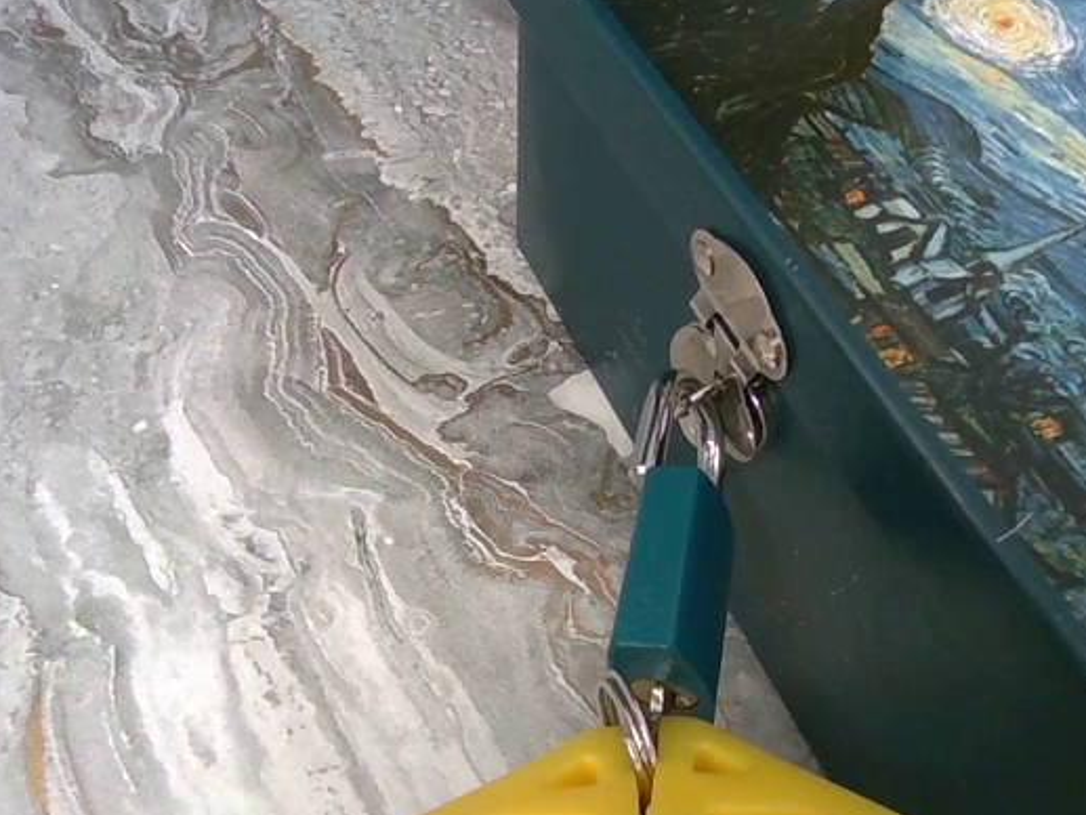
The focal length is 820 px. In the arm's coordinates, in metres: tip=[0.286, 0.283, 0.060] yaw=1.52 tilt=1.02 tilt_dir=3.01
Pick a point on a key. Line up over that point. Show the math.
Key: at (635, 717)
Where the gripper would land: (643, 770)
Error right in the picture ≈ -0.002 m
Error up in the picture ≈ 0.003 m
Picture right, in the arm's axes = (cos(yaw), sin(yaw)) = (cos(1.52), sin(1.52)) = (0.051, 0.999)
Picture up, in the arm's axes = (-sin(yaw), cos(yaw)) = (-0.999, 0.051)
Move = error right * picture right + error up * picture up = -0.002 * (0.051, 0.999) + 0.003 * (-0.999, 0.051) = (-0.003, -0.002) m
Target = tip + move = (0.286, 0.283) + (-0.003, -0.002) = (0.283, 0.281) m
Length of the move = sqrt((-0.003)^2 + (-0.002)^2) = 0.004 m
Lined up before the move (within 0.02 m)? 0.004 < 0.02, so yes
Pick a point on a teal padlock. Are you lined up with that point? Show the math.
Teal padlock: at (673, 576)
Where the gripper would land: (643, 770)
Error right in the picture ≈ 0.001 m
Error up in the picture ≈ 0.017 m
Picture right, in the arm's axes = (cos(yaw), sin(yaw)) = (cos(1.52), sin(1.52)) = (0.051, 0.999)
Picture up, in the arm's axes = (-sin(yaw), cos(yaw)) = (-0.999, 0.051)
Move = error right * picture right + error up * picture up = 0.001 * (0.051, 0.999) + 0.017 * (-0.999, 0.051) = (-0.017, 0.002) m
Target = tip + move = (0.286, 0.283) + (-0.017, 0.002) = (0.269, 0.285) m
Length of the move = sqrt((-0.017)^2 + 0.002^2) = 0.017 m
Lined up (within 0.02 m)? 0.017 < 0.02, so yes
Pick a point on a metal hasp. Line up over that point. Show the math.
Metal hasp: at (732, 303)
Where the gripper would land: (643, 770)
Error right in the picture ≈ 0.010 m
Error up in the picture ≈ 0.056 m
Picture right, in the arm's axes = (cos(yaw), sin(yaw)) = (cos(1.52), sin(1.52)) = (0.051, 0.999)
Picture up, in the arm's axes = (-sin(yaw), cos(yaw)) = (-0.999, 0.051)
Move = error right * picture right + error up * picture up = 0.010 * (0.051, 0.999) + 0.056 * (-0.999, 0.051) = (-0.055, 0.013) m
Target = tip + move = (0.286, 0.283) + (-0.055, 0.013) = (0.231, 0.296) m
Length of the move = sqrt((-0.055)^2 + 0.013^2) = 0.057 m
Lined up before the move (within 0.02 m)? 0.057 >= 0.02, so no
